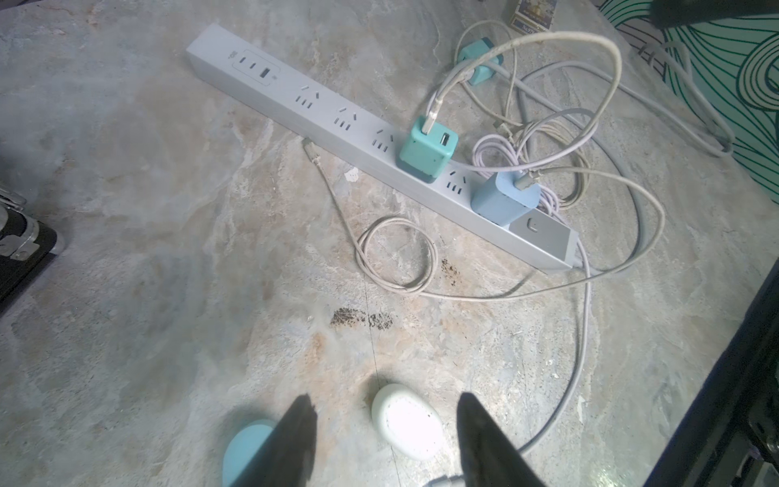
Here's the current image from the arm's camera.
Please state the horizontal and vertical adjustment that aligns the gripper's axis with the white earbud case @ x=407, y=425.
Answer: right: 1.7 centimeters / down: 11.9 centimeters
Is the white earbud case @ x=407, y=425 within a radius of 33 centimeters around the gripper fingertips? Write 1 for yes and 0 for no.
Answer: 1
